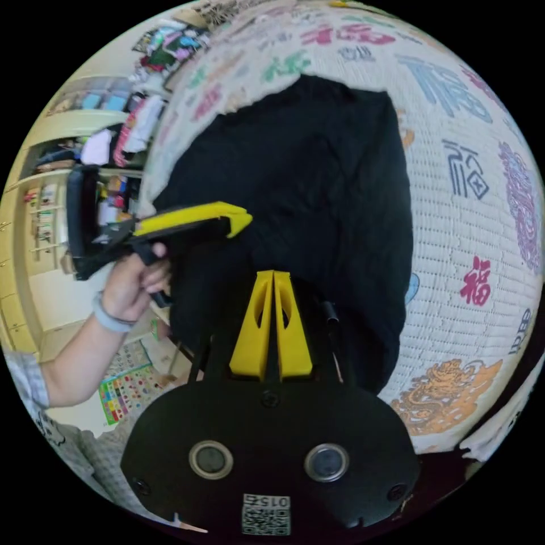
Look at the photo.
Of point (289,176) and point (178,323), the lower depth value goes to point (289,176).
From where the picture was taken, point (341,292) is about 14.6 cm away.
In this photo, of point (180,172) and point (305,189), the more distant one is point (180,172).
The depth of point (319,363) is 6.0 cm.
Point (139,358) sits 128.3 cm from the camera.
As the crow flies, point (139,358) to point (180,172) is 201.4 cm.
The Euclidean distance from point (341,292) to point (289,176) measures 13.8 cm.
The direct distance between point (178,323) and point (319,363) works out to 40.4 cm.
